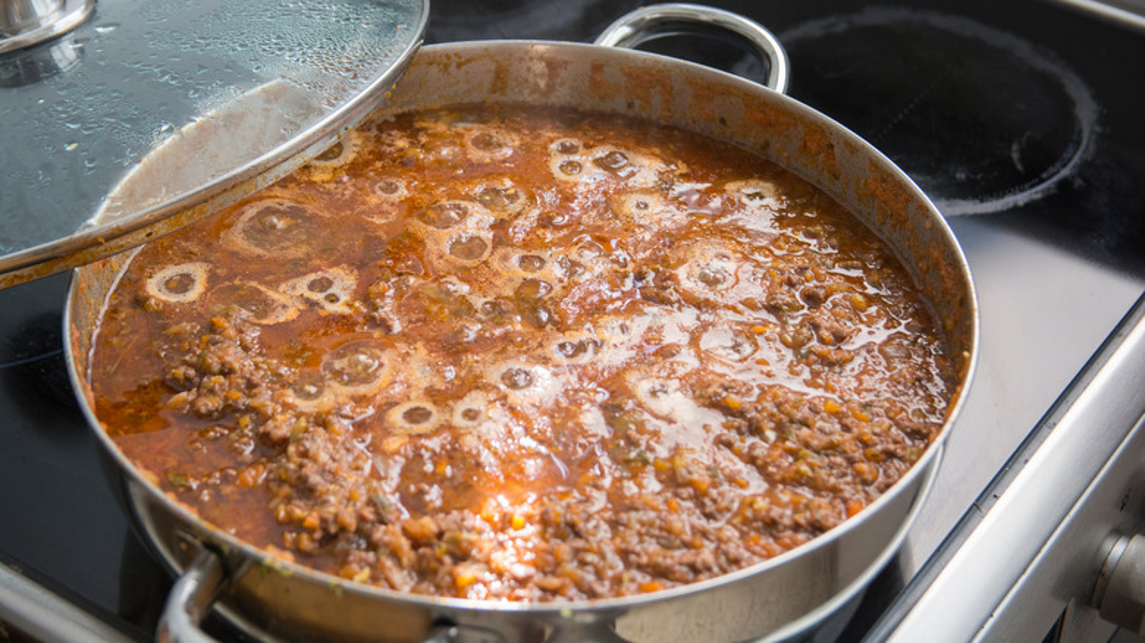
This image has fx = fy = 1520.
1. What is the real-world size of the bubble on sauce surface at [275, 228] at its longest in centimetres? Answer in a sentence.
The length of the bubble on sauce surface at [275, 228] is about 3.4 cm.
